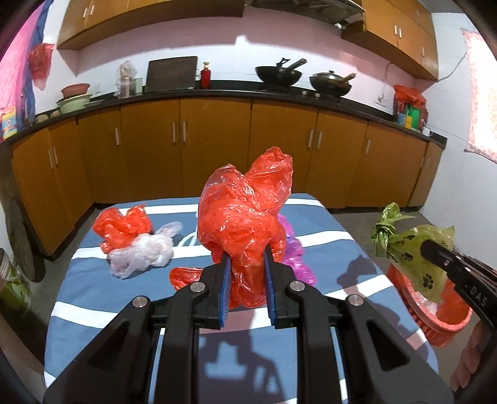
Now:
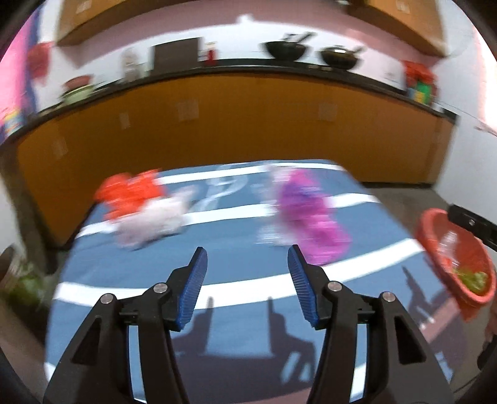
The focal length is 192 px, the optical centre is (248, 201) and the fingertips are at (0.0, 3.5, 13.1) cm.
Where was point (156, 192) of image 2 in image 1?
[146, 228]
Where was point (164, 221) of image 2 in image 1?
[152, 255]
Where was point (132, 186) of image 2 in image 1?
[124, 221]
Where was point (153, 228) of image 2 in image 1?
[142, 261]
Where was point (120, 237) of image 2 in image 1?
[113, 266]
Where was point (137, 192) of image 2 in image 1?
[129, 228]
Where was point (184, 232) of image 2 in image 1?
[170, 265]
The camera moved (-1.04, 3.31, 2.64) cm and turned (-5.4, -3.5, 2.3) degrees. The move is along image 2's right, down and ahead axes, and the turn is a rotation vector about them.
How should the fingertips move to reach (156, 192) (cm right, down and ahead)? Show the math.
Same point in image 1: (146, 228)
Lens distortion: too large to triangulate
Depth by eye ≈ 25.3 cm
Right of the camera ≈ -13.2 cm
Down from the camera ≈ -1.4 cm
Offset = (right, down, depth) - fingertips = (-13.2, -1.4, 25.3) - (0.0, 3.5, 13.1) = (-13.2, -4.9, 12.2) cm
If I closed now, would that point be between the fingertips? no
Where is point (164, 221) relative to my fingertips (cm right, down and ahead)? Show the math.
Same point in image 1: (152, 255)
Lens distortion: too large to triangulate
Depth by eye ≈ 22.8 cm
Right of the camera ≈ -10.7 cm
Down from the camera ≈ 2.5 cm
Offset = (right, down, depth) - fingertips = (-10.7, 2.5, 22.8) - (0.0, 3.5, 13.1) = (-10.7, -1.0, 9.7) cm
If I closed now, would that point be between the fingertips? no
